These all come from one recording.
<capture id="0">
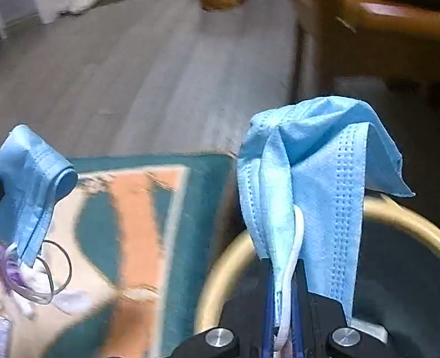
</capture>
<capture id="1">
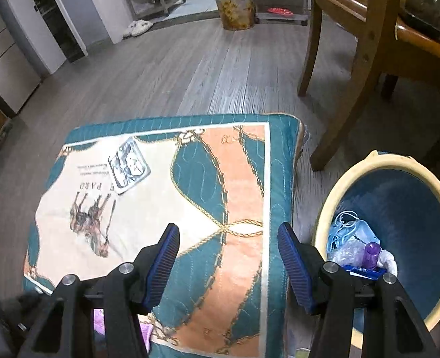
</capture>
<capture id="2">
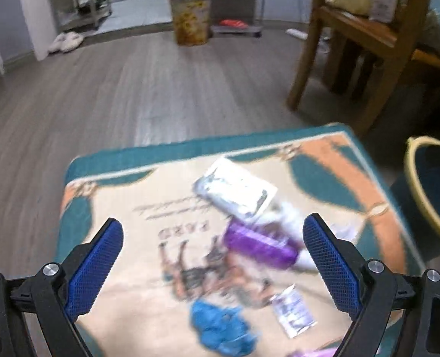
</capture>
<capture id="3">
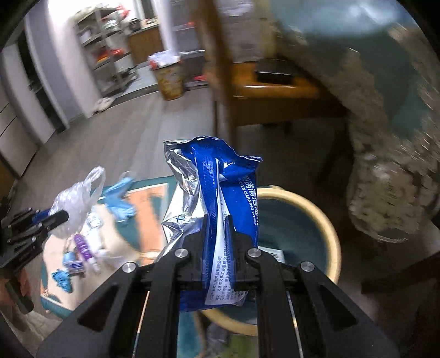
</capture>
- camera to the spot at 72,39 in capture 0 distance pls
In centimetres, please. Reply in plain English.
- Roughly 141.1 cm from the viewpoint.
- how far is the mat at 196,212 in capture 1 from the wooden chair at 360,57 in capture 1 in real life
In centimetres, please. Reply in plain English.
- approx 34.5 cm
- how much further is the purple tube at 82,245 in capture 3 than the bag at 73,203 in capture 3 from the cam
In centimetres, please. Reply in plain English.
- Roughly 12.5 cm farther from the camera.
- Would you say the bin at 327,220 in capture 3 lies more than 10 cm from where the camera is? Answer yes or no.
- yes
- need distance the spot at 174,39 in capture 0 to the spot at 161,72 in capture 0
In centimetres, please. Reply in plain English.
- Somewhere around 21.6 cm.
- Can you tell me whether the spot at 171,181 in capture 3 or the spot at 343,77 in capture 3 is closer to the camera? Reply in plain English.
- The spot at 343,77 in capture 3 is closer.
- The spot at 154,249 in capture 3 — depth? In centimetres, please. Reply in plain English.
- The depth is 29.7 cm.
